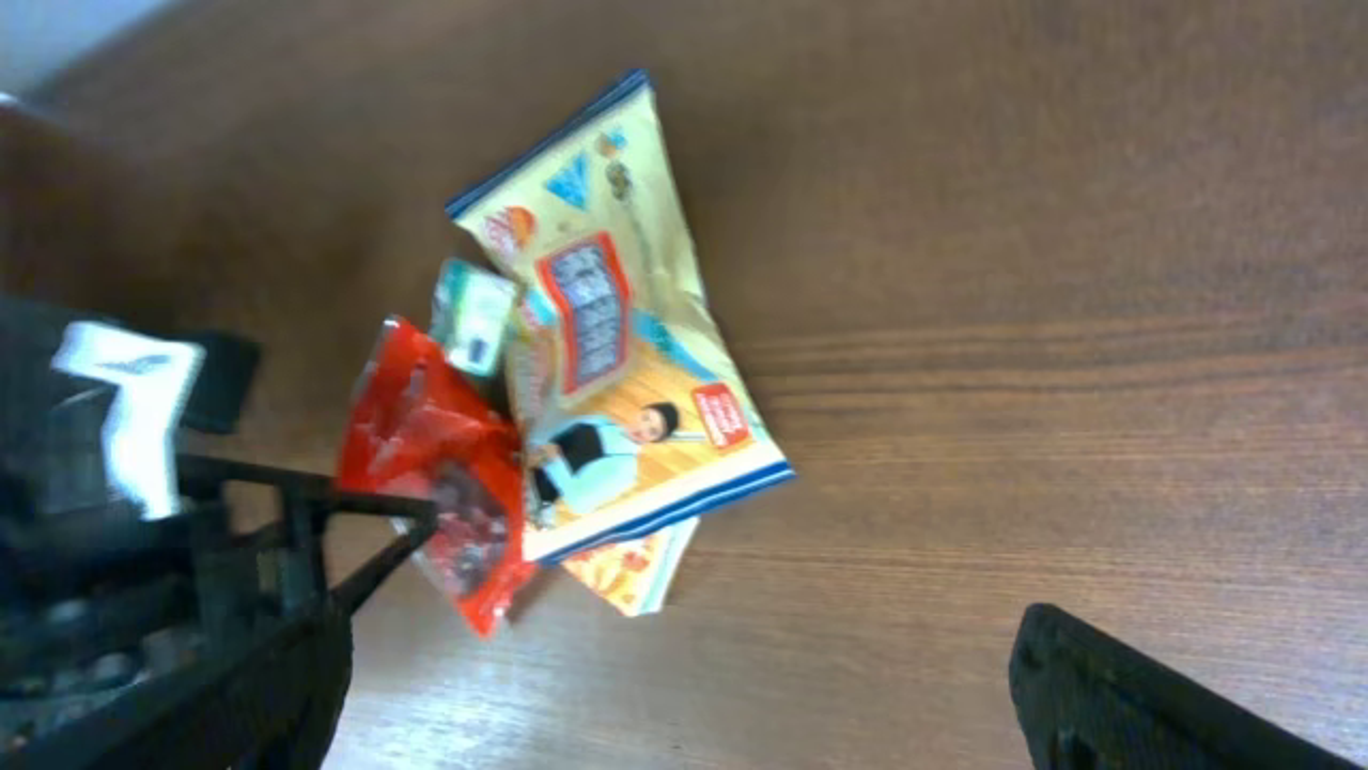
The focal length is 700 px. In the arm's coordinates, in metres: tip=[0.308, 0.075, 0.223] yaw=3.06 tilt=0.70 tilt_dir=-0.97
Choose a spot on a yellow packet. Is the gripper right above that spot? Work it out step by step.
Yellow packet: pixel (648, 445)
Going straight down, the gripper lands at: (931, 508)
Offset right in the picture: about -0.117 m
Offset up in the picture: about 0.027 m
Picture right, in the arm's axes = (cos(yaw), sin(yaw)) = (cos(3.06), sin(3.06)) = (-0.997, 0.082)
Picture up, in the arm's axes = (-sin(yaw), cos(yaw)) = (-0.082, -0.997)
Move = offset right * picture right + offset up * picture up = -0.117 * (-0.997, 0.082) + 0.027 * (-0.082, -0.997) = (0.114, -0.037) m
Goal = tip + move = (0.308, 0.075) + (0.114, -0.037) = (0.422, 0.038) m
Distance to move = sqrt(0.114^2 + (-0.037)^2) = 0.120 m
Lined up (within 0.02 m)? 0.120 >= 0.02, so no
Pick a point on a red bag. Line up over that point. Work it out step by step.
Red bag: pixel (430, 448)
Going straight down, the gripper lands at: (931, 508)
Offset right in the picture: about -0.255 m
Offset up in the picture: about 0.024 m
Picture right, in the arm's axes = (cos(yaw), sin(yaw)) = (cos(3.06), sin(3.06)) = (-0.997, 0.082)
Picture up, in the arm's axes = (-sin(yaw), cos(yaw)) = (-0.082, -0.997)
Move = offset right * picture right + offset up * picture up = -0.255 * (-0.997, 0.082) + 0.024 * (-0.082, -0.997) = (0.252, -0.045) m
Goal = tip + move = (0.308, 0.075) + (0.252, -0.045) = (0.560, 0.030) m
Distance to move = sqrt(0.252^2 + (-0.045)^2) = 0.256 m
Lined up before the move (within 0.02 m)? 0.256 >= 0.02, so no
